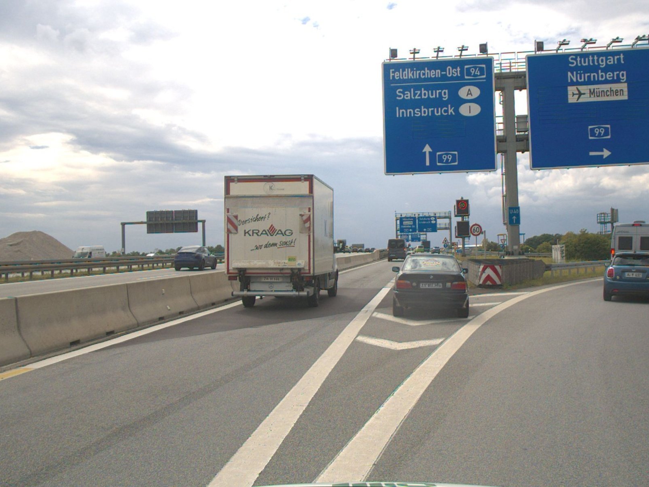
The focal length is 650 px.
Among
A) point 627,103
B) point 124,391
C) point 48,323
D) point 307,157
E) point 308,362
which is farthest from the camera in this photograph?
point 627,103

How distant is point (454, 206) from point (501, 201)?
37.7m

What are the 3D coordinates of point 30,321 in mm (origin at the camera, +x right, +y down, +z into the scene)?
(-4279, 1082, 9703)

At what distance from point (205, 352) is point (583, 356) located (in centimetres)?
550

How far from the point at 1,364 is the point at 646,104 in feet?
106

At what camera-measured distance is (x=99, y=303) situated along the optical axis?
11786 millimetres

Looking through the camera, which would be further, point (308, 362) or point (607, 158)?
point (607, 158)

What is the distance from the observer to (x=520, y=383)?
290 inches

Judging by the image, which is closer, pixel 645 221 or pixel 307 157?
pixel 307 157

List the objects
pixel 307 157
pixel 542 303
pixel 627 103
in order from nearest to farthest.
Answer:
pixel 307 157, pixel 542 303, pixel 627 103

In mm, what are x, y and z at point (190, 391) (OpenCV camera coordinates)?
(-1460, 1532, 7209)

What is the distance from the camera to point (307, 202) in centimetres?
1488

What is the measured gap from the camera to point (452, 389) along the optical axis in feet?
23.0

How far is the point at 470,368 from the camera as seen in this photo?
8248mm

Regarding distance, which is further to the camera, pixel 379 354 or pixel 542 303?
pixel 542 303

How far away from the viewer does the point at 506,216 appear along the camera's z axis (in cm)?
3516

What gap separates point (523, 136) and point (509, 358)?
26576 millimetres

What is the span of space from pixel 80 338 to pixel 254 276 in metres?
5.00

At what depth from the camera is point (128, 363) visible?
9055mm

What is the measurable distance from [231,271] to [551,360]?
830 cm

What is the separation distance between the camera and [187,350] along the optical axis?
995cm

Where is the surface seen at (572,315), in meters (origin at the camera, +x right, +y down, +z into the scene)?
(5.63, 1.56, 14.68)

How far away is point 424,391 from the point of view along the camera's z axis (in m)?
6.94
